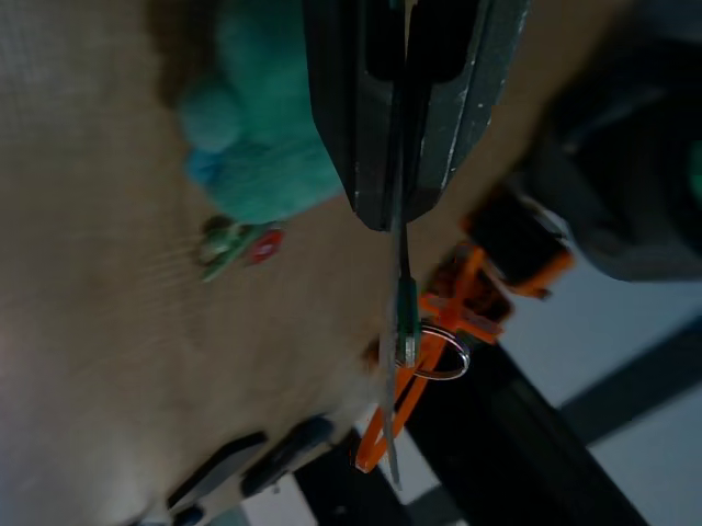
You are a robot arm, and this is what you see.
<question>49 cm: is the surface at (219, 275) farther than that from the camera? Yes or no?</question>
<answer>no</answer>
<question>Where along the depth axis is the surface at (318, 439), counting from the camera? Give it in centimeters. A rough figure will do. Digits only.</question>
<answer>74</answer>
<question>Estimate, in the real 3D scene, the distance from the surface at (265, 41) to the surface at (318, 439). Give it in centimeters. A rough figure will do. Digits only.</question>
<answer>72</answer>
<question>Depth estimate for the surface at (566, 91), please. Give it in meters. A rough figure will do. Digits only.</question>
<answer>0.31</answer>
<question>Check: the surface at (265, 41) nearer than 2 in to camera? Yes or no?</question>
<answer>no</answer>
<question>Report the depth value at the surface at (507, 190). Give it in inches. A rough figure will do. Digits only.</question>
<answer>16</answer>
